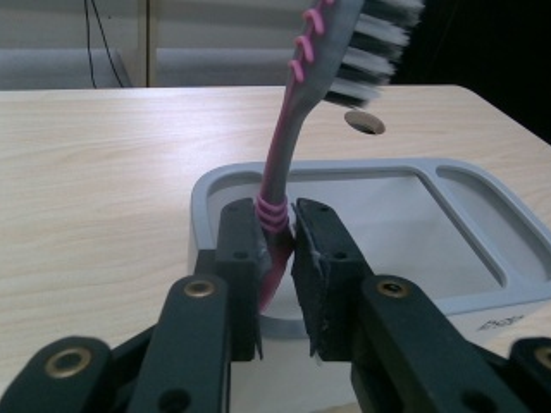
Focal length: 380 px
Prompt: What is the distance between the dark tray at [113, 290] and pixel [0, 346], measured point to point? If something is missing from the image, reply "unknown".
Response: unknown

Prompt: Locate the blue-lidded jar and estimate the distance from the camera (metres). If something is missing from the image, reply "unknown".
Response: unknown

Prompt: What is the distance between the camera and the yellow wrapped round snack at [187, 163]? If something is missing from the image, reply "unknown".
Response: unknown

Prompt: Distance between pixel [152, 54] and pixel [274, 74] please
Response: Roughly 0.686 meters.

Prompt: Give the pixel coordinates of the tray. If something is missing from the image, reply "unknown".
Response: [517, 250]

